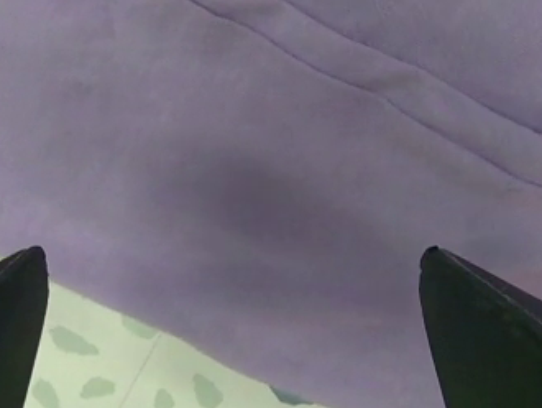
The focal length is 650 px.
- approach-axis distance from fingertips to the purple cloth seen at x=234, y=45 (cm): 4.9
